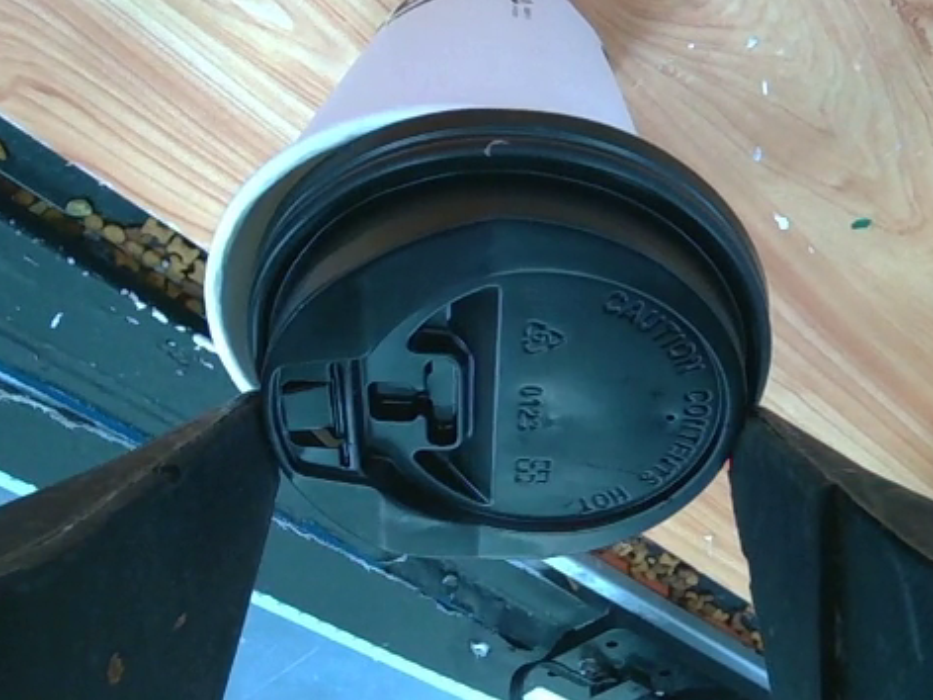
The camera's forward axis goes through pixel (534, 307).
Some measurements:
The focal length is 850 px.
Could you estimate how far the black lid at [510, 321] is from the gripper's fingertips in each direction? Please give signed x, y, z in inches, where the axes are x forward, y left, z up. (-1.3, -0.1, 0.6)
